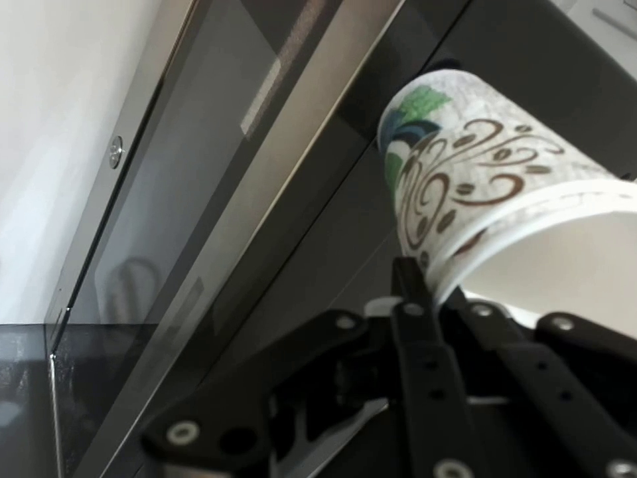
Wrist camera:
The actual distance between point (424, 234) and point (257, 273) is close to 15.3 cm.
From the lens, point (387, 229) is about 30.8 cm away.
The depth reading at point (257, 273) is 28.8 cm.
